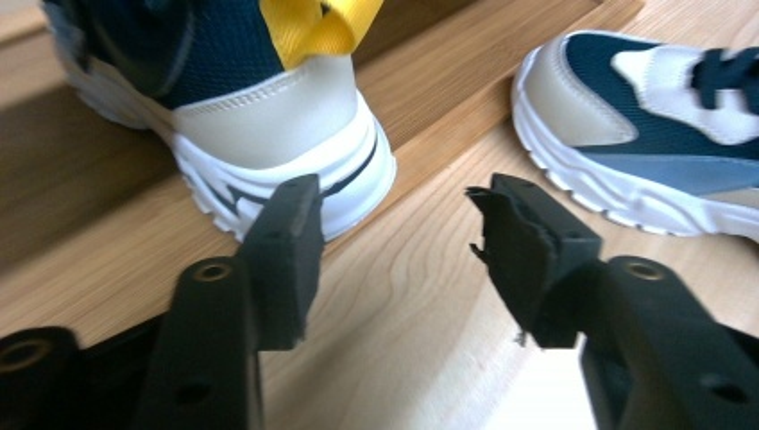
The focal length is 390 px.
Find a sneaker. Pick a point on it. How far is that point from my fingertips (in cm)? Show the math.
Where the fingertips would meet: pixel (396, 198), depth ≈ 10.8 cm
Sneaker: pixel (636, 110), depth ≈ 16.2 cm
Forward = object depth - fingertip depth = 16.2 - 10.8 = 5.4 cm
Right of the fingertips ≈ 10.3 cm
Down from the fingertips ≈ -3.9 cm
Straight-line distance = √(forward² + right² + down²) = √(5.4² + 10.3² + (-3.9)²) = 12.3 cm
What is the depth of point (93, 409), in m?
0.063
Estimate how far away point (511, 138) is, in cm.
21.2
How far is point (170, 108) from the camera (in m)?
0.126
